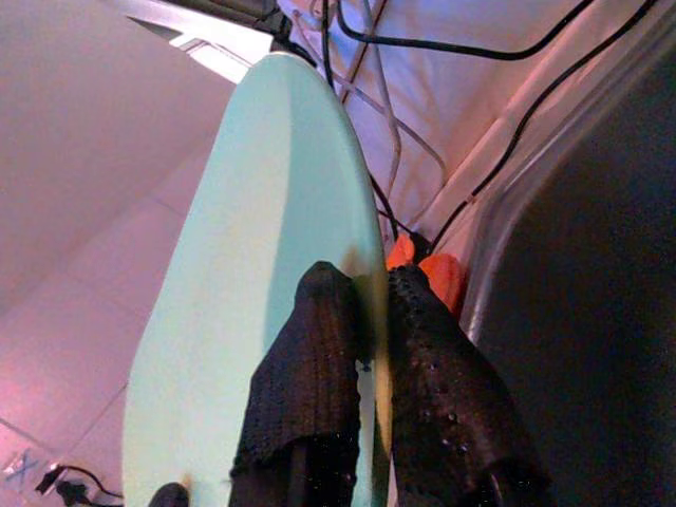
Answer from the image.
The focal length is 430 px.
Question: depth from camera for the point at (247, 268)
Answer: ~18.0 cm

Question: What's the depth of the point at (240, 192) in this frame?
Answer: ~20.0 cm

Question: Out of the point at (526, 169) and the point at (568, 23), which is closer in?
Answer: the point at (568, 23)

Question: Assess if the point at (444, 222) is at a larger distance from the camera than the point at (290, 203).
Answer: yes

